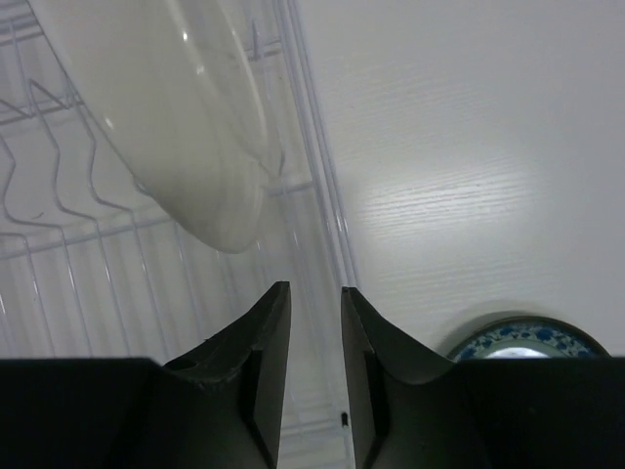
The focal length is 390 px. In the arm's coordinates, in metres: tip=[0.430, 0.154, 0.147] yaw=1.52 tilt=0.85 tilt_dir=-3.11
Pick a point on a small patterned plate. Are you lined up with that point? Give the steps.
Small patterned plate: at (518, 337)
Where the gripper would land if it went straight down: (334, 264)
Error right in the image ≈ 0.144 m
Error up in the image ≈ -0.058 m
Image right, in the arm's axes = (cos(yaw), sin(yaw)) = (cos(1.52), sin(1.52)) = (0.051, 0.999)
Image up, in the arm's axes = (-sin(yaw), cos(yaw)) = (-0.999, 0.051)
Move = error right · image right + error up · image up = 0.144 · (0.051, 0.999) + (-0.058) · (-0.999, 0.051) = (0.065, 0.141) m
New position = tip + move = (0.430, 0.154) + (0.065, 0.141) = (0.495, 0.295) m
Length of the move = √(0.065² + 0.141²) = 0.155 m
Lined up (within 0.02 m)? 0.155 ≥ 0.02, so no
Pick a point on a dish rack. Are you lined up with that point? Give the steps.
Dish rack: at (104, 278)
Where the gripper would land if it went straight down: (334, 264)
Error right in the image ≈ -0.196 m
Error up in the image ≈ -0.013 m
Image right, in the arm's axes = (cos(yaw), sin(yaw)) = (cos(1.52), sin(1.52)) = (0.051, 0.999)
Image up, in the arm's axes = (-sin(yaw), cos(yaw)) = (-0.999, 0.051)
Move = error right · image right + error up · image up = -0.196 · (0.051, 0.999) + (-0.013) · (-0.999, 0.051) = (0.003, -0.196) m
New position = tip + move = (0.430, 0.154) + (0.003, -0.196) = (0.433, -0.042) m
Length of the move = √(0.003² + (-0.196)²) = 0.196 m
Lined up (within 0.02 m)? 0.196 ≥ 0.02, so no
